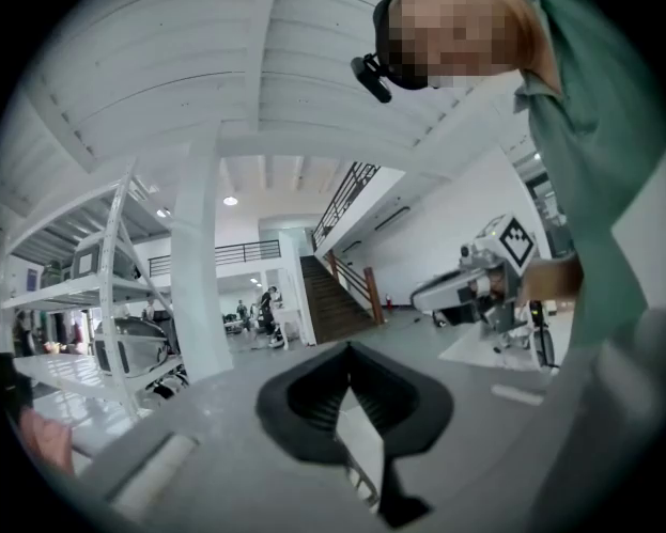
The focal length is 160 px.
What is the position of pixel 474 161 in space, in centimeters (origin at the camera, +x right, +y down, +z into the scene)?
(247.3, -186.5, 196.2)

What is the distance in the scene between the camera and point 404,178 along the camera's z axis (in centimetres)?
219.7

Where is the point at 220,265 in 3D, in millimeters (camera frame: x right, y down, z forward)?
(-4185, -33, 5396)

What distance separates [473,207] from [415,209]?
4.435 ft

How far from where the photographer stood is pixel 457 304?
168 mm

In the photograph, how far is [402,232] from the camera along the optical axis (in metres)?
3.891

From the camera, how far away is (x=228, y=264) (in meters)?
5.496

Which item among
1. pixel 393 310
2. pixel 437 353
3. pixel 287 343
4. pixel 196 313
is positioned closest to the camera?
pixel 196 313

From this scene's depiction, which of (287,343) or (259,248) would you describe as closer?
(287,343)

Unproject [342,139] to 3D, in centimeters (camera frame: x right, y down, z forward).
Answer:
(8.9, -135.6, 145.4)

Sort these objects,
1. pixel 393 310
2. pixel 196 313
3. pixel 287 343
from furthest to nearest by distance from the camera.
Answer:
pixel 393 310 → pixel 287 343 → pixel 196 313

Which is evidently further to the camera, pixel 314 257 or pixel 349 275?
pixel 314 257

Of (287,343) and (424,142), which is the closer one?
(424,142)

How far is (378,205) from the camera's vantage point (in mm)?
3045

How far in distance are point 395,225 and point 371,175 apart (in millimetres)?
1573

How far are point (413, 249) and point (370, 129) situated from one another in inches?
114.26

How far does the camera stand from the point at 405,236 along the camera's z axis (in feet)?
12.535

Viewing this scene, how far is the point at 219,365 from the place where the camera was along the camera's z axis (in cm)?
77.2

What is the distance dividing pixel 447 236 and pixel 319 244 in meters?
4.657

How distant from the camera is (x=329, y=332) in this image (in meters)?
3.099

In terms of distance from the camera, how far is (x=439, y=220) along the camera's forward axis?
9.540 feet

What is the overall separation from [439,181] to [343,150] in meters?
2.412

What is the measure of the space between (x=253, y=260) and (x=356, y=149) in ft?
17.894
